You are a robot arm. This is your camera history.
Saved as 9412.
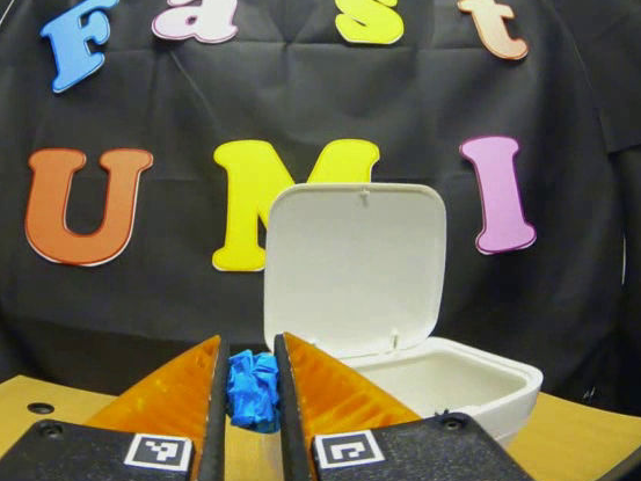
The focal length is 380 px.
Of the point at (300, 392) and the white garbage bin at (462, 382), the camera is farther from the white garbage bin at (462, 382).
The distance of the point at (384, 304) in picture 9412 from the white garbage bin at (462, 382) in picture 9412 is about 11.7 centimeters.
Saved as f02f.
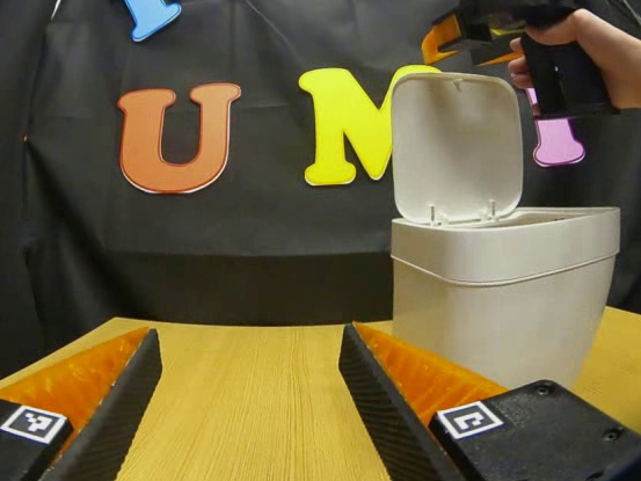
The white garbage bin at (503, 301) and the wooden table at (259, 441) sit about 29.4 centimeters from each other.
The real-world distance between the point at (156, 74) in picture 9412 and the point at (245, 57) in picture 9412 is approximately 21.2 centimeters.
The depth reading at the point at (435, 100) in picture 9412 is 77.6 centimeters.
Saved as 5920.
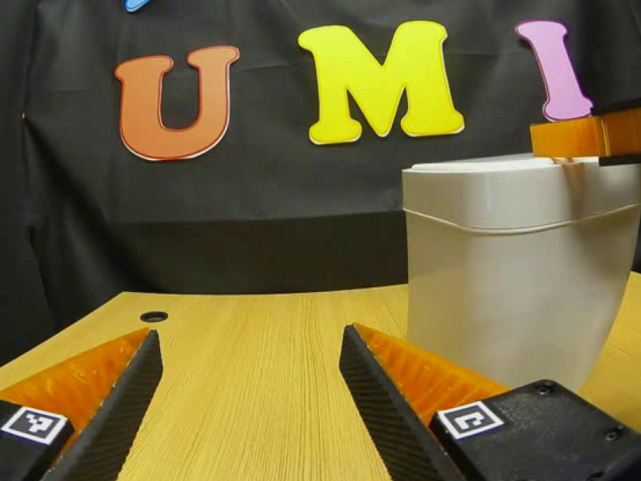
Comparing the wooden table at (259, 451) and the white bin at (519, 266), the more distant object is the wooden table.
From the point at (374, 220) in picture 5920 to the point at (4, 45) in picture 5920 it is 99.4 centimeters.
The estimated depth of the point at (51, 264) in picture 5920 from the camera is 72.1 centimeters.
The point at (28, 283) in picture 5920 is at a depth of 67.6 centimeters.
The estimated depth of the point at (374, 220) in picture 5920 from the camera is 74.6 centimeters.
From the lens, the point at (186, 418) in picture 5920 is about 32.6 centimeters away.
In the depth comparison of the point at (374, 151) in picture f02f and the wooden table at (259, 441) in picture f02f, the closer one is the wooden table at (259, 441) in picture f02f.
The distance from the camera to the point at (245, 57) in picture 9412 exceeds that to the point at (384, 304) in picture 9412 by 38.2 centimeters.
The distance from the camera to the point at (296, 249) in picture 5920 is 75.4 centimeters.
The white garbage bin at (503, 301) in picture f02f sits 24.1 centimeters from the camera.
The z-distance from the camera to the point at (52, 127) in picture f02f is 68.4 centimeters.
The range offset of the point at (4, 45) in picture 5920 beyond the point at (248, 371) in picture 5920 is 8.8 centimeters.
